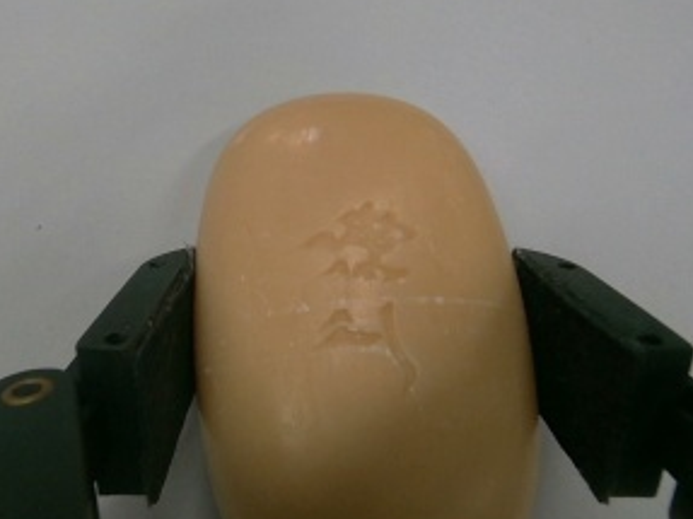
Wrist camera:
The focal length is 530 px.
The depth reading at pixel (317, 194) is 8.3 centimeters.
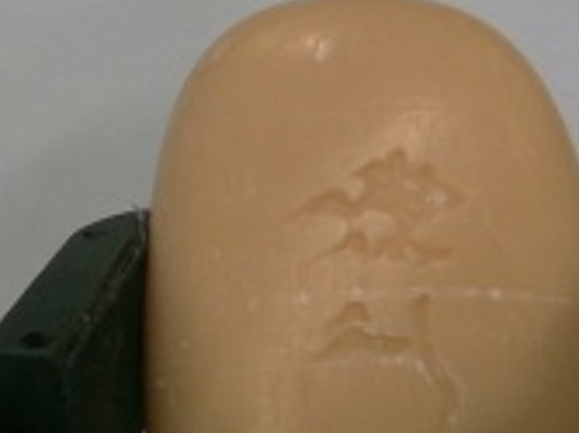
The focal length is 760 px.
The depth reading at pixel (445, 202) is 8.1 centimeters.
